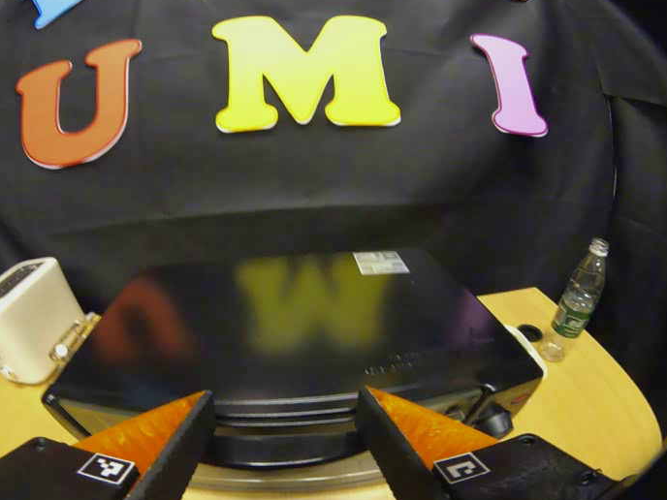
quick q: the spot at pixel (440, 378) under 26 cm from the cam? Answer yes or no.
Yes
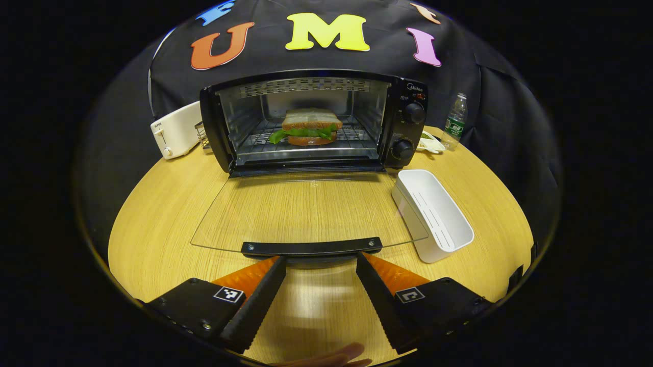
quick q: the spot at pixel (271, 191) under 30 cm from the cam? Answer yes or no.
Yes
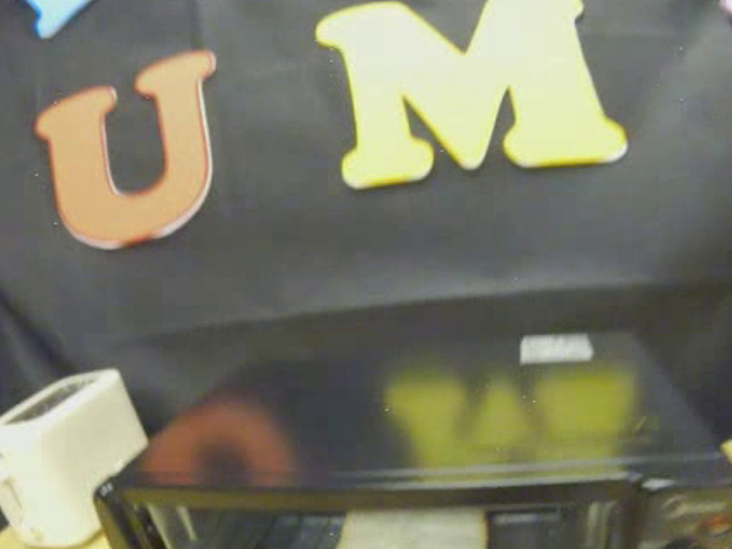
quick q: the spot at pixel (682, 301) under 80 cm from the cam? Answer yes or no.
Yes
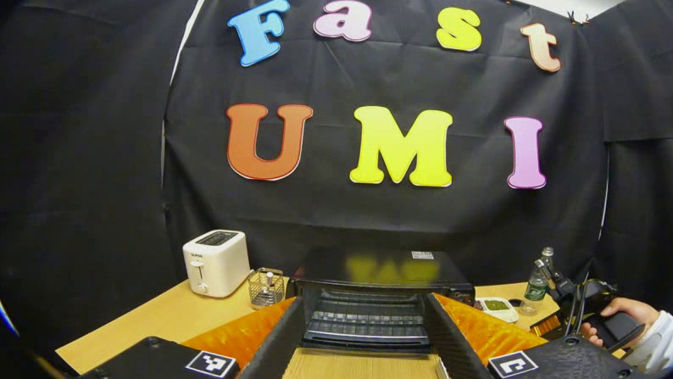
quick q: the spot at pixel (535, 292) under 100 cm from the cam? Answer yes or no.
Yes
